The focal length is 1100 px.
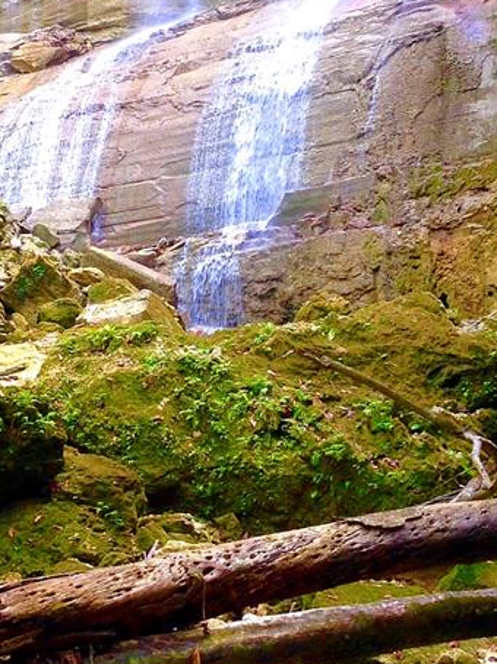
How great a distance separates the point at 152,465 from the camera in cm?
763

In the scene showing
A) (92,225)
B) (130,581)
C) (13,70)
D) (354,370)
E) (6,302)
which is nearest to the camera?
(130,581)

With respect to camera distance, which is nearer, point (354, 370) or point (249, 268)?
point (354, 370)

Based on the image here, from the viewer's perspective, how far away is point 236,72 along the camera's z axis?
17.9 meters

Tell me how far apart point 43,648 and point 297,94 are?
14.1 m

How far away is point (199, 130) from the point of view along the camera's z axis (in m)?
17.4

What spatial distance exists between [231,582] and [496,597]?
130cm

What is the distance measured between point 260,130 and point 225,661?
44.3ft

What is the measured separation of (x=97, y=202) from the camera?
56.5 ft

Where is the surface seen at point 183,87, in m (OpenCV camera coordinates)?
(-1.08, -4.08, 18.12)

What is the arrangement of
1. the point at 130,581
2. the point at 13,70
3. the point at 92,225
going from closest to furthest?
the point at 130,581 < the point at 92,225 < the point at 13,70

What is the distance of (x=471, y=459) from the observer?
7683 mm

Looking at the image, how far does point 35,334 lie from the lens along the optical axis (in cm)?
1278

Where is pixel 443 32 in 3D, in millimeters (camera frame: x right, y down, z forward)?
(2855, -4412, 16342)

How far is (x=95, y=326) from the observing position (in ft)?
32.8

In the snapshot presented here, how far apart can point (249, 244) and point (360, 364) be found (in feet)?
23.4

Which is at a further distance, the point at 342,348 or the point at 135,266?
the point at 135,266

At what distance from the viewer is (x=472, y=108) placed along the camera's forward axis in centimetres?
1545

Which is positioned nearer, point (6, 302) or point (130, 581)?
point (130, 581)

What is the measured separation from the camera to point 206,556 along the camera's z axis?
4.00m

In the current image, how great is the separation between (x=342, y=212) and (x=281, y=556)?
11.8 meters

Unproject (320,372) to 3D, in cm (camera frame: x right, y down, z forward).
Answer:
(54, 30, 850)

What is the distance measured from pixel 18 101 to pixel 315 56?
580cm
